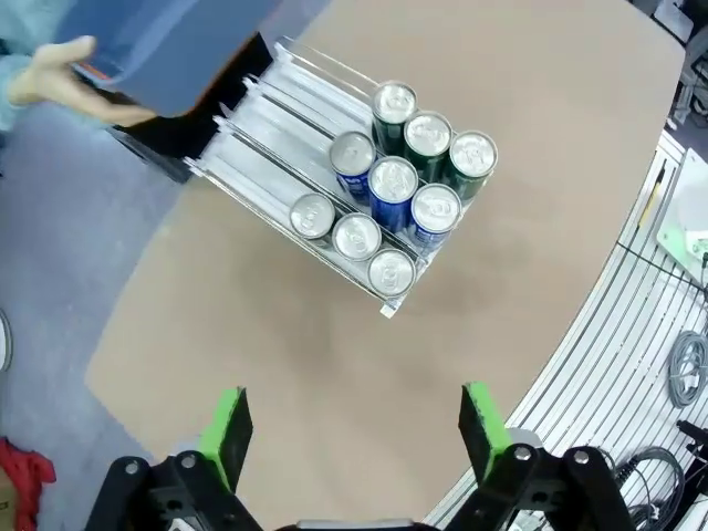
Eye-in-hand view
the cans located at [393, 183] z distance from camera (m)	0.41
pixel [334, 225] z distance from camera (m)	0.44
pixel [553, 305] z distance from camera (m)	0.52
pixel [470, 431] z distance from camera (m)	0.13
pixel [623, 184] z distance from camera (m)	0.51
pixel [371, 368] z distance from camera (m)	0.54
